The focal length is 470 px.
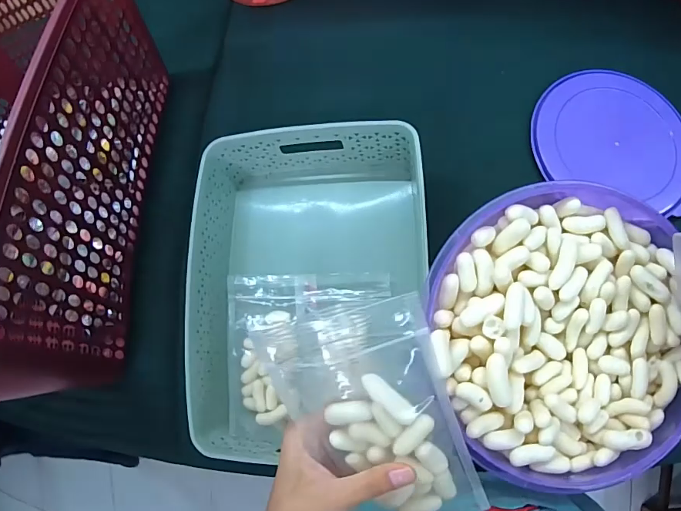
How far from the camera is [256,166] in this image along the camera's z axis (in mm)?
524

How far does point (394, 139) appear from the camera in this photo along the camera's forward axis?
1.542 feet

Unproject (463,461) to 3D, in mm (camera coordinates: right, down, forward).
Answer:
(71, 126, 261)

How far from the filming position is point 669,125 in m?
0.438

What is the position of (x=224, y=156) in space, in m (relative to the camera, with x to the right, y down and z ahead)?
(-0.128, -0.106, 0.498)

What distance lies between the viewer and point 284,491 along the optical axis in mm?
264

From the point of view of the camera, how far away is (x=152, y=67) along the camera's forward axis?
1.884ft

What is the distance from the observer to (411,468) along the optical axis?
0.243 metres

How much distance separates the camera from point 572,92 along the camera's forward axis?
475 mm

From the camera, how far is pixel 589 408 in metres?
0.268

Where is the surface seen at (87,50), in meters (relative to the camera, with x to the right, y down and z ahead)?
(-0.272, -0.206, 0.407)

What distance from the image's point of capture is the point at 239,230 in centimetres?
52.5
